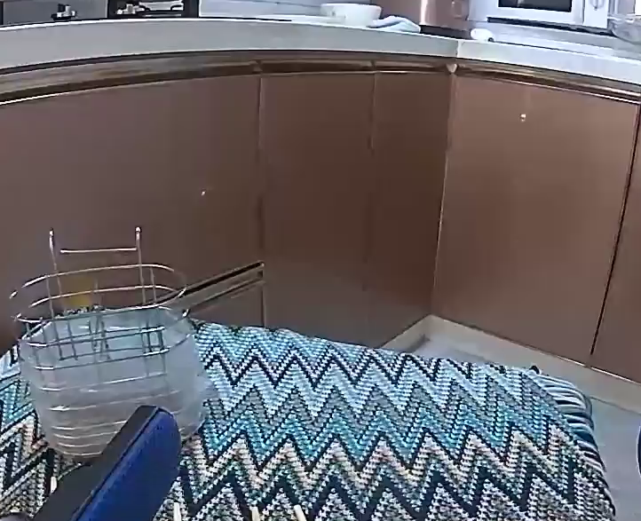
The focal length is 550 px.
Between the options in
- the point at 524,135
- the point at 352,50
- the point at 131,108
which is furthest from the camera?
the point at 524,135

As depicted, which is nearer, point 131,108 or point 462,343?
point 131,108

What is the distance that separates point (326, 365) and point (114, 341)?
0.24 meters

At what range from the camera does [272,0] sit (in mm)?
1432

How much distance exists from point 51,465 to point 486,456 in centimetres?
36.0

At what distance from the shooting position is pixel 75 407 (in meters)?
0.38

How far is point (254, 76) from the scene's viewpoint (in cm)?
77.4

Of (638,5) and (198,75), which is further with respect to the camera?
(638,5)

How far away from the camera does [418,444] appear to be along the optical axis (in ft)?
1.41

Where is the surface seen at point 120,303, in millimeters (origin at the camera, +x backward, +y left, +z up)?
(-703, 272, -57)

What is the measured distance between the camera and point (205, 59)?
698mm

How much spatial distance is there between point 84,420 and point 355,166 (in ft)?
2.44

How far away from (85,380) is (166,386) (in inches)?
2.52

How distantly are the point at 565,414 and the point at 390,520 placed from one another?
20.9 cm

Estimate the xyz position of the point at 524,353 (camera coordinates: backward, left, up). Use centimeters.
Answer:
(-128.0, -50.2, -23.5)

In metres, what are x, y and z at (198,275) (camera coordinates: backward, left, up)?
(-0.800, 0.182, -0.022)

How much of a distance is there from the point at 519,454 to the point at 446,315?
1.01m

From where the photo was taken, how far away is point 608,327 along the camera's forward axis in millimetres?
1113

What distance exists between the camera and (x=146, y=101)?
65.1 cm

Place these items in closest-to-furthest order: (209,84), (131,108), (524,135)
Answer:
(131,108) < (209,84) < (524,135)

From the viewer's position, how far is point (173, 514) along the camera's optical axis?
1.165ft

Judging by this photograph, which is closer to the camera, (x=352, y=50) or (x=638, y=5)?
(x=352, y=50)

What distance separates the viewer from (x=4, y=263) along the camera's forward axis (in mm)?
560
